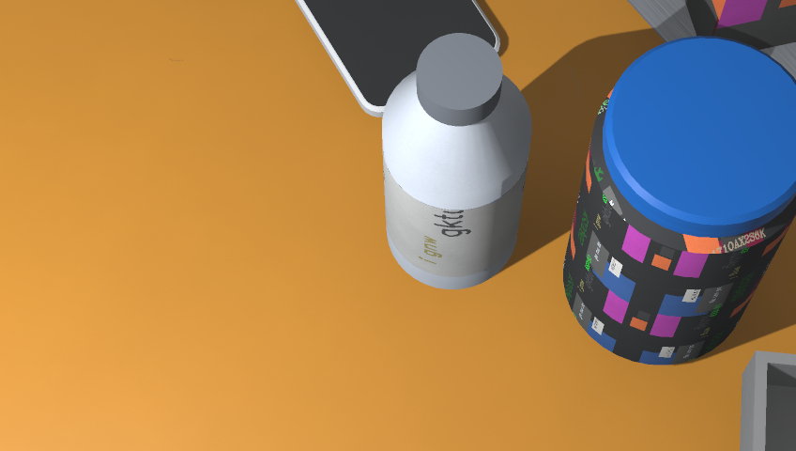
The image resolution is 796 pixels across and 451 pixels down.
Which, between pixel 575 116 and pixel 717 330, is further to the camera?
pixel 575 116

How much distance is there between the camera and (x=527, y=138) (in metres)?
0.617

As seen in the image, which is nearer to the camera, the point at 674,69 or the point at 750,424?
the point at 674,69

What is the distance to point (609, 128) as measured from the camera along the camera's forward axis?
56.7 centimetres

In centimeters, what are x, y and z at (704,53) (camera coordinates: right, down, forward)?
(10.5, -5.9, 57.7)

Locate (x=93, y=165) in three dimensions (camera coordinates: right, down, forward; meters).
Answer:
(-0.132, -0.026, 0.728)

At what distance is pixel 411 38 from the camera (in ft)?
2.429

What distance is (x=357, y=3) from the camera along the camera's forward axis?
74.7cm

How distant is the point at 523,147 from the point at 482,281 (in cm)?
10.2

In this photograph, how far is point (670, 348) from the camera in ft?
2.177

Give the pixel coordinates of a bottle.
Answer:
[454,163]

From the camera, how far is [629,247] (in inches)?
23.20

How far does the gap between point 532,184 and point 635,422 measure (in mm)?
112

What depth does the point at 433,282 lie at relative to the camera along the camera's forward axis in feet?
2.295

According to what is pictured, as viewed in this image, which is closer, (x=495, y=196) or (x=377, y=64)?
(x=495, y=196)

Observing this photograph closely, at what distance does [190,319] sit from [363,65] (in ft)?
0.445

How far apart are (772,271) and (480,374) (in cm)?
13.1

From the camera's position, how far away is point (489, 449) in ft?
2.223
